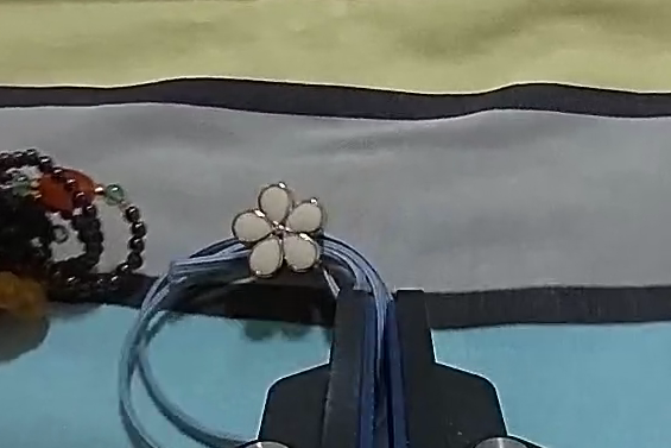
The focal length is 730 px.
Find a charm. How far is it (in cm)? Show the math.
Position in the image: (280, 231)
Endpoints: (263, 189), (301, 271)
Size in pixels = sqrt((301 - 263)^2 + (271 - 189)^2) = 90 px
Real size: about 1.7 cm
Distance from the camera = focal length * real size / size in pixels = 730 * 1.7 / 90 = 13.8 cm
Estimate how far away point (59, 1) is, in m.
0.202
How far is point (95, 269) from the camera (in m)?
0.143
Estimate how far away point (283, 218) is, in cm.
13.5
